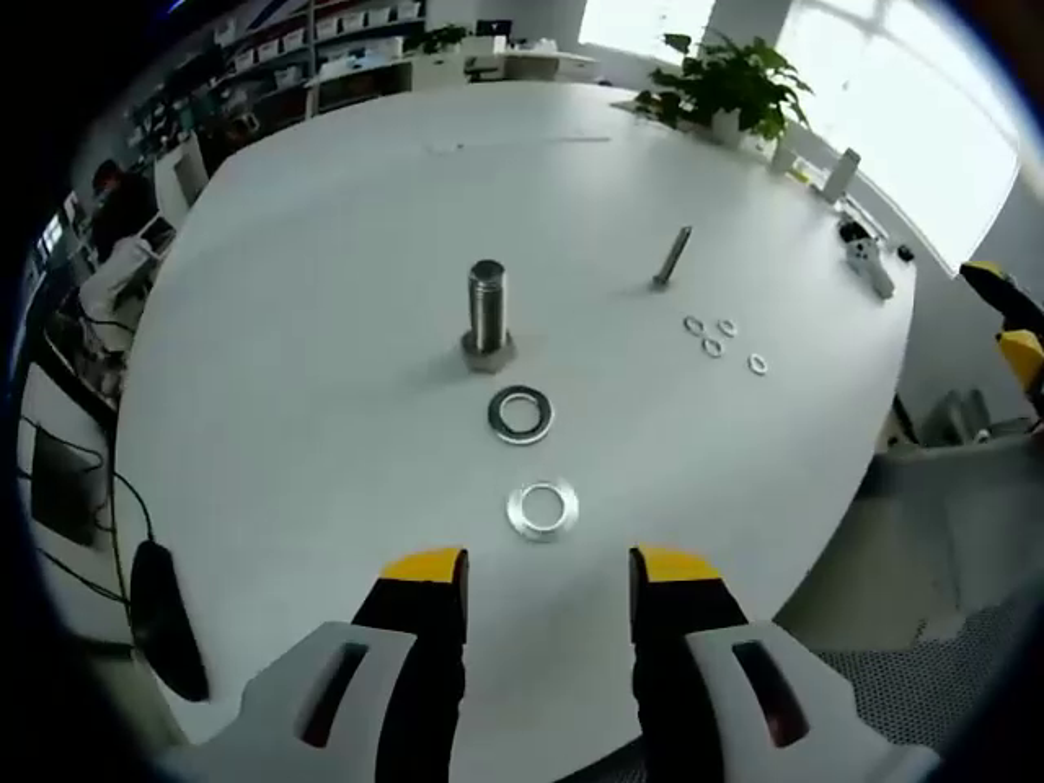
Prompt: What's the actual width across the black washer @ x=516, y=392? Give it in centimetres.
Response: About 3.6 centimetres, judging by the image.

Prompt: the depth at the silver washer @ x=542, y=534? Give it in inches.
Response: 6.4 inches.

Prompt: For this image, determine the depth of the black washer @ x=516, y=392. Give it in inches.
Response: I'd say 7.8 inches.

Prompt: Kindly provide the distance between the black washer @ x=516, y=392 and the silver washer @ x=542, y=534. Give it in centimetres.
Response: 8.1 centimetres

